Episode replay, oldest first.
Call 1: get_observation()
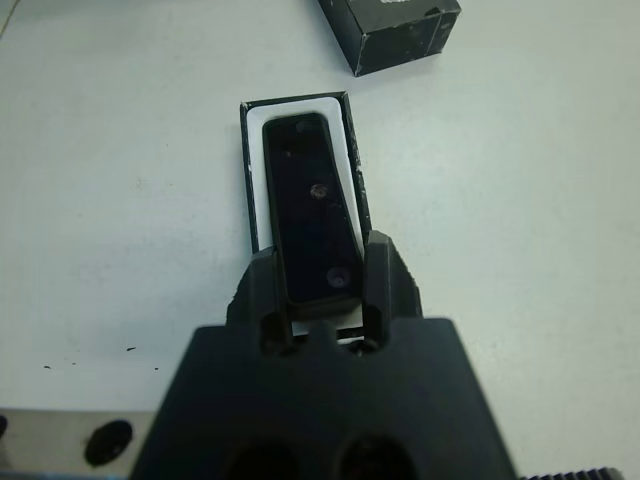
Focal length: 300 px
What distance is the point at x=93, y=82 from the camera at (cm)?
roughly 16 centimeters

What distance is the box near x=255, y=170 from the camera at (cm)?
roughly 13 centimeters

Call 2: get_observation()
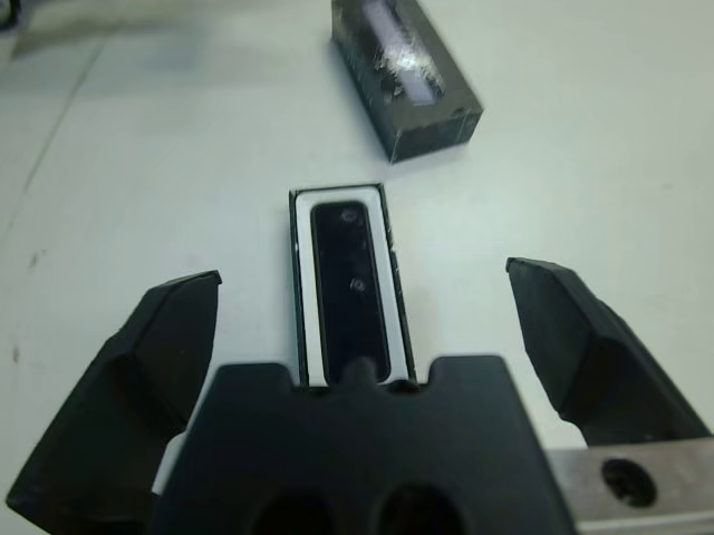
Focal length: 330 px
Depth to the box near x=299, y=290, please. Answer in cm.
roughly 15 centimeters

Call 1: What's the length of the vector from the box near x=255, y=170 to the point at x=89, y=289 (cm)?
roughly 9 centimeters

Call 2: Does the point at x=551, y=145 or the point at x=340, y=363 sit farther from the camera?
the point at x=551, y=145

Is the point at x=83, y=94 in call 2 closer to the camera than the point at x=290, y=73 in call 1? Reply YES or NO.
NO

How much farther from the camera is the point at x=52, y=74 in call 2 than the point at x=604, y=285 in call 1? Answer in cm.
6 centimeters

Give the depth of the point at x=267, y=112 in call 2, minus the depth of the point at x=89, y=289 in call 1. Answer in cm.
8 centimeters

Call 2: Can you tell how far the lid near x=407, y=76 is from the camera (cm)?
roughly 19 centimeters

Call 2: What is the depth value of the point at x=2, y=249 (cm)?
roughly 17 centimeters

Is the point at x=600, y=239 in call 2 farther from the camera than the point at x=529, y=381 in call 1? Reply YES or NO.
YES

